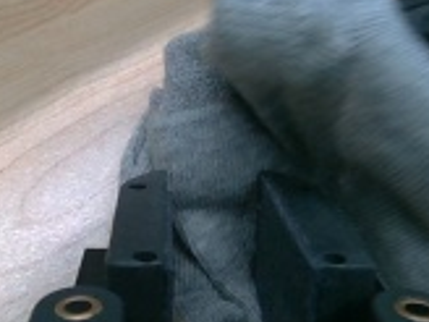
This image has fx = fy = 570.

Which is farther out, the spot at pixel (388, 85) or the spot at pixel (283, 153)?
the spot at pixel (283, 153)

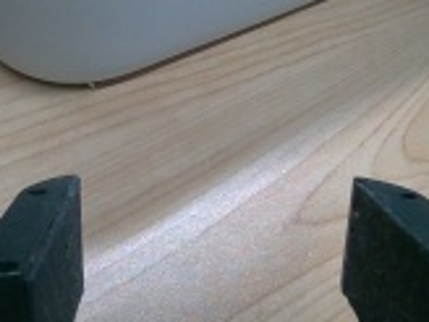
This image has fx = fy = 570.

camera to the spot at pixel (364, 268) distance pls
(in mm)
94mm

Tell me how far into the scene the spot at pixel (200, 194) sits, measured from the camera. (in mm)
141mm

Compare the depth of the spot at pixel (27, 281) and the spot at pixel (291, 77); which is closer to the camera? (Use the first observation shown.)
the spot at pixel (291, 77)

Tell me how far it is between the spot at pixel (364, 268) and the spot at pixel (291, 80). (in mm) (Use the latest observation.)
94mm

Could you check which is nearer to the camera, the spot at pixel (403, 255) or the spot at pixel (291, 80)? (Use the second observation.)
the spot at pixel (403, 255)

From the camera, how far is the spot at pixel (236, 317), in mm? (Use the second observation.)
122mm

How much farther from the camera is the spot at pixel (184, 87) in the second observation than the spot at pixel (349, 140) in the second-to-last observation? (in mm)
86mm

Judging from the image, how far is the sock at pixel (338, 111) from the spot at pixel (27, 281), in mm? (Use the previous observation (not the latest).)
67mm

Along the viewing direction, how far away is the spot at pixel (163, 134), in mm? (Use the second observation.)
150mm

